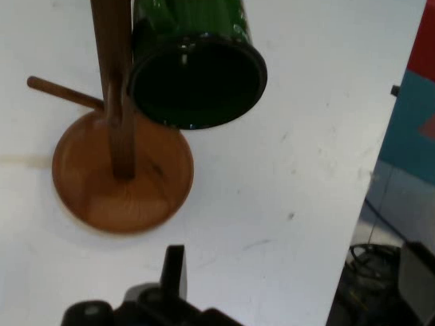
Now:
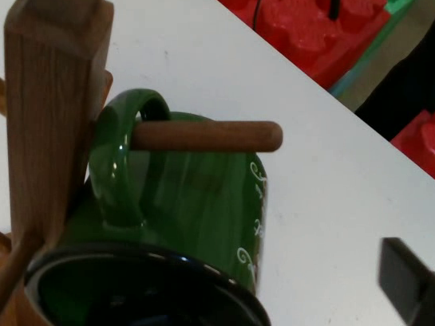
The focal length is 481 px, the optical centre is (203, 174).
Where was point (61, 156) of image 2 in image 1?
[122, 7]
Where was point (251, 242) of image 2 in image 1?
[240, 22]
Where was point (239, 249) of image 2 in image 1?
[234, 26]
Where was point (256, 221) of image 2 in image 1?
[239, 12]
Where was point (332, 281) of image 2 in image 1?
[322, 76]
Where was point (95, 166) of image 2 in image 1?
[143, 3]
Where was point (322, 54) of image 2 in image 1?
out of view
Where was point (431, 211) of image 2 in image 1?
out of view
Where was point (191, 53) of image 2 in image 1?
out of view
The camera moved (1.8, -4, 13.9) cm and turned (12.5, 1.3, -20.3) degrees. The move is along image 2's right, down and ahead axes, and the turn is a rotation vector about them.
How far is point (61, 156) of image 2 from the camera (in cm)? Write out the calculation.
In image 1: (122, 7)
Lens distortion: small
Corrected for the turn = (122, 7) rotated by (-12.5, -1.3, 20.3) degrees = (158, 97)
Parallax in x = 158 - 61 = 97 px
Pixels from centre = 158 - 203 = -45 px
Depth = (focal length * move right - pixels from centre * move ahead) / parallax = (481 * 1.8 - (-45) * 13.9) / 97 = (865.8 - (-625.5)) / 97 = 1491.3 / 97 = 15.4 cm
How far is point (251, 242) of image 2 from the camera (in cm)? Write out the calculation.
In image 1: (240, 22)
Lens distortion: small
Corrected for the turn = (240, 22) rotated by (-12.5, -1.3, 20.3) degrees = (258, 149)
Parallax in y = 149 - 242 = -93 px
Pixels from centre = 149 - 174 = -25 px
Depth = (focal length * move down - pixels from centre * move ahead) / parallax = (481 * (-4) - (-25) * 13.9) / (-93) = (-1924 - (-347.5)) / (-93) = -1576.5 / (-93) = 17.0 cm
